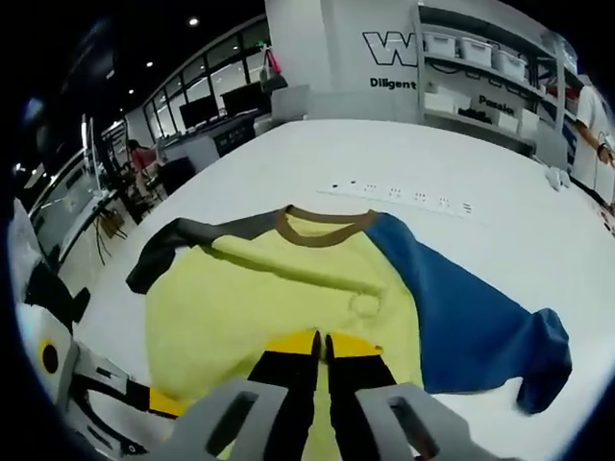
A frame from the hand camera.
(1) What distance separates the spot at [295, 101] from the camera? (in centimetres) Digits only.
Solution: 176.1
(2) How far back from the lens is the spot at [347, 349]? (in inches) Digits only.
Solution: 3.5
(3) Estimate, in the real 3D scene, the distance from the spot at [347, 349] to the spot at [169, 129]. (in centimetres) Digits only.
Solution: 638.2
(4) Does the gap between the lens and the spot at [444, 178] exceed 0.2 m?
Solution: Yes
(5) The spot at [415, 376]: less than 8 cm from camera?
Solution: No
